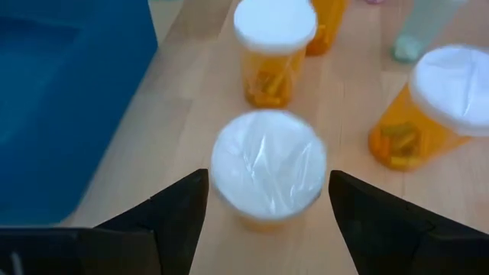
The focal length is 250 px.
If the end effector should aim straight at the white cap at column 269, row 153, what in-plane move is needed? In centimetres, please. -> left 0.1 cm and up 1.6 cm
